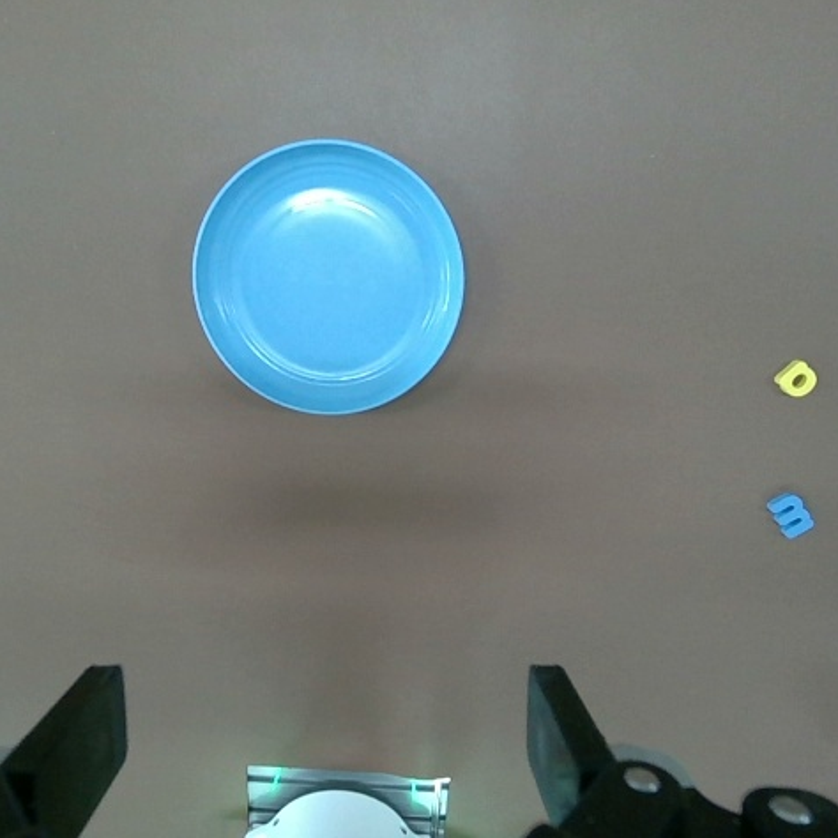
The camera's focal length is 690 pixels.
What lateral offset separates the blue plate at (327, 264) from the gripper's fingertips? A rough figure will do. Use a full sentence.
The lateral shift required before the jaws line up with the blue plate at (327, 264) is 2 cm left.
Teleop check — nudging the hand 20 cm forward, would it still be short of the blue plate at (327, 264)?
yep
